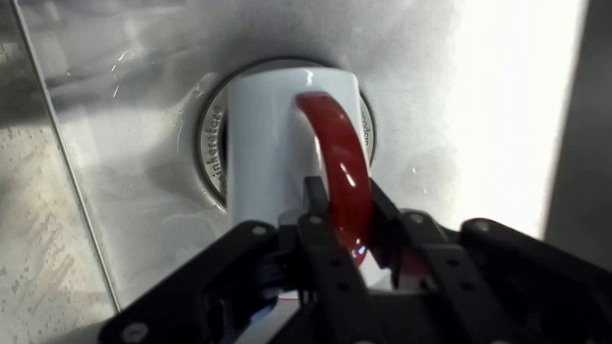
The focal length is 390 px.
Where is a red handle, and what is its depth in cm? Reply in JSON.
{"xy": [341, 156], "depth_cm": 14.3}
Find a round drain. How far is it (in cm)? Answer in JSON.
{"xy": [211, 145], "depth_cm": 25.6}
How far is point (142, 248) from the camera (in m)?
0.283
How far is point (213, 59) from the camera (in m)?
0.235
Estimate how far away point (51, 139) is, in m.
0.241
